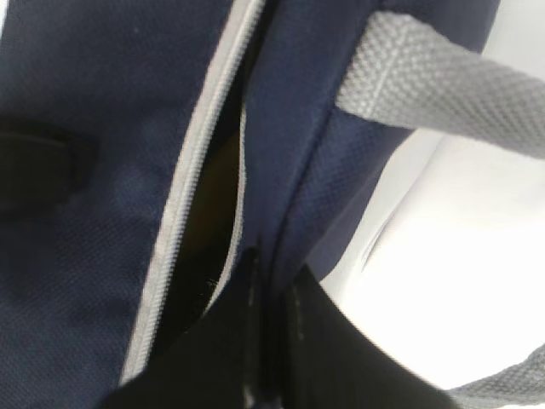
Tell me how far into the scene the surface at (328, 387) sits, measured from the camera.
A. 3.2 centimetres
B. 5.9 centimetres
B
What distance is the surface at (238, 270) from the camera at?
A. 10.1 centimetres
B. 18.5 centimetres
A
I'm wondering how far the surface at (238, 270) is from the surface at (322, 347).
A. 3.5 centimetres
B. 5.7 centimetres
A
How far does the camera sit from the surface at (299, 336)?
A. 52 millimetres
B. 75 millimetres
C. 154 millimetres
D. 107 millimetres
B
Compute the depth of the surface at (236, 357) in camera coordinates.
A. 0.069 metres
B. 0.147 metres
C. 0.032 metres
A
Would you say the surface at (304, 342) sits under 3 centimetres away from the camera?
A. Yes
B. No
B
